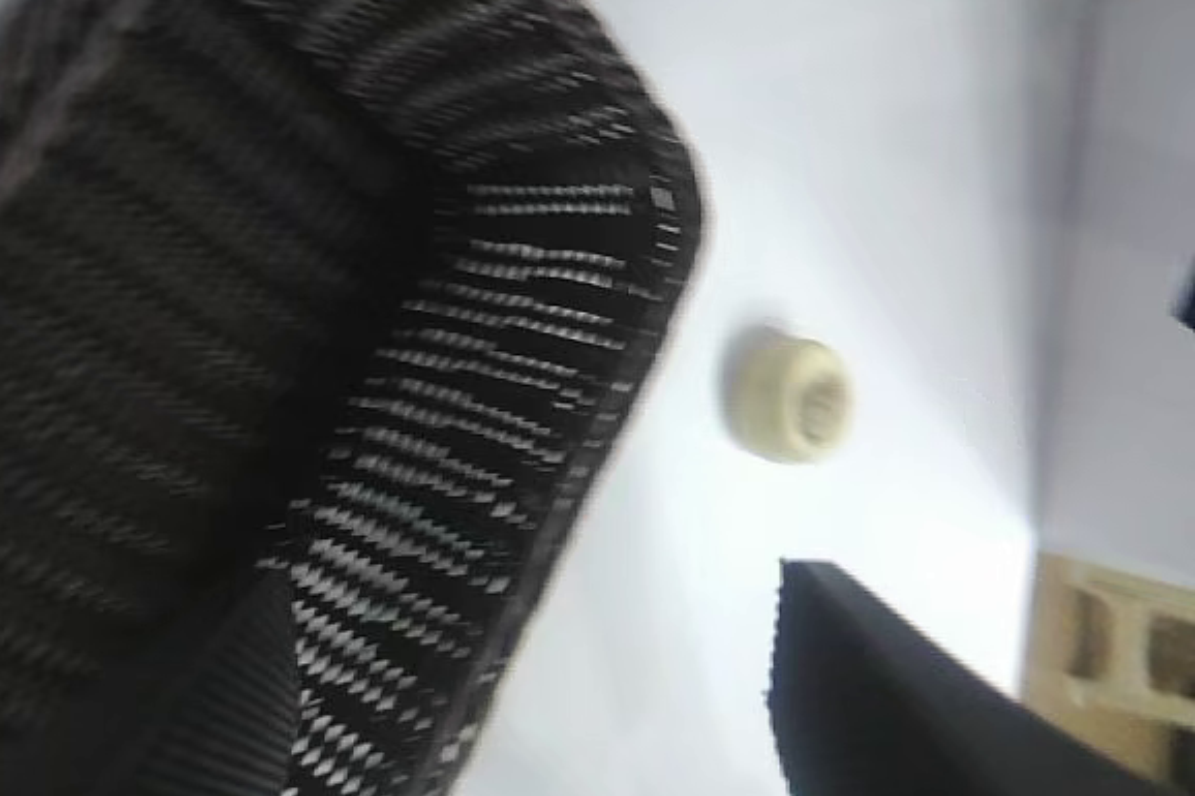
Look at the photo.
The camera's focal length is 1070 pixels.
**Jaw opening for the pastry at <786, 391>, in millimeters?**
Roughly 65 mm

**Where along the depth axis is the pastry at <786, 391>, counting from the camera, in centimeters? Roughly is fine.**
Roughly 52 cm

